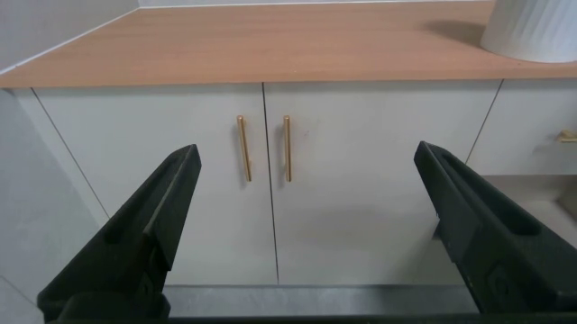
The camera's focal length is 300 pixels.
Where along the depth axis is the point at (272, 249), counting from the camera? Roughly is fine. ~78 cm.
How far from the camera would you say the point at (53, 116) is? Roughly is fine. ~50 cm.
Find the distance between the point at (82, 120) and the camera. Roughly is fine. ~51 cm.
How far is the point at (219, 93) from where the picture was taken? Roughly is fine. ~48 cm.
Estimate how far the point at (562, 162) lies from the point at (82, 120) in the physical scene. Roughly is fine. ~94 cm.
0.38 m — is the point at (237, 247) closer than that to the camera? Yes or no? No.
